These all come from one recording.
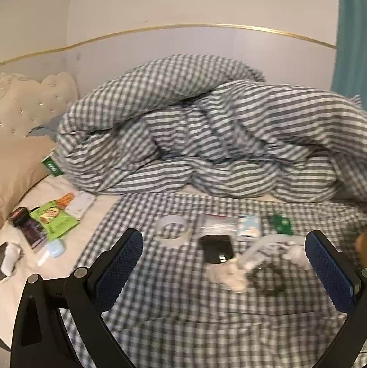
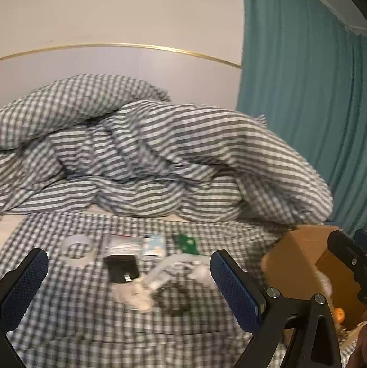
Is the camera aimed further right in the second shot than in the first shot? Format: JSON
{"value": "yes"}
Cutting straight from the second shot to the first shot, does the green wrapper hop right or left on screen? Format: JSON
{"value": "right"}
